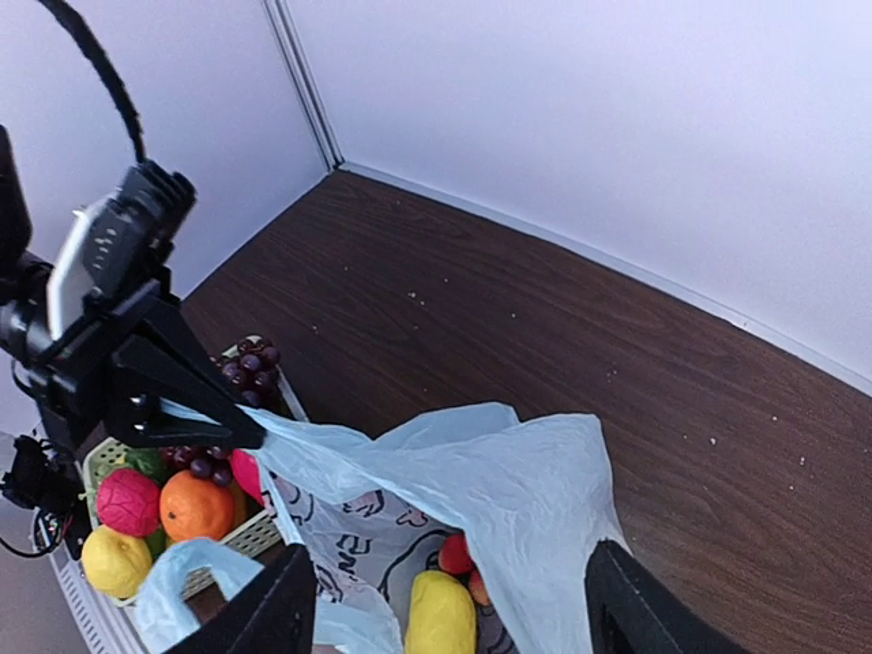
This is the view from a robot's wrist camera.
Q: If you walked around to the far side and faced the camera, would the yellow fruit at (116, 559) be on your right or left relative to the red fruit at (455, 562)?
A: right
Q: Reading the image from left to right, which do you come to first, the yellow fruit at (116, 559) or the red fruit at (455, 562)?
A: the yellow fruit
